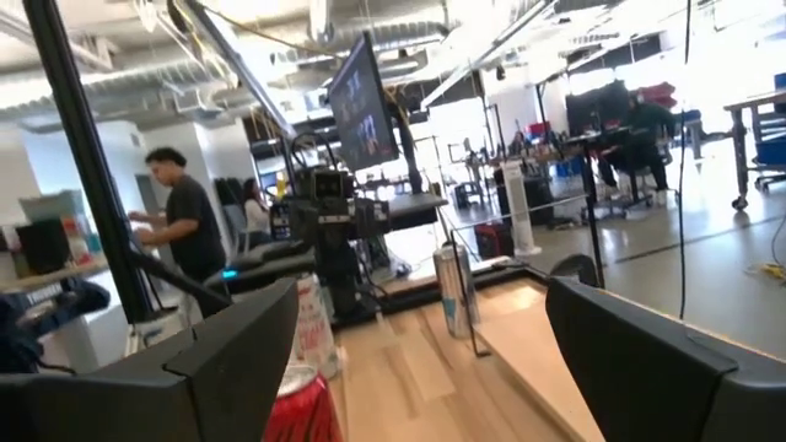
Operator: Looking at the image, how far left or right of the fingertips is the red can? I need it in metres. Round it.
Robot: left 0.08
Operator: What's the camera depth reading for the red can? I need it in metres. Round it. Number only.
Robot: 0.31
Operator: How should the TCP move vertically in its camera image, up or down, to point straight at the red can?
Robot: down
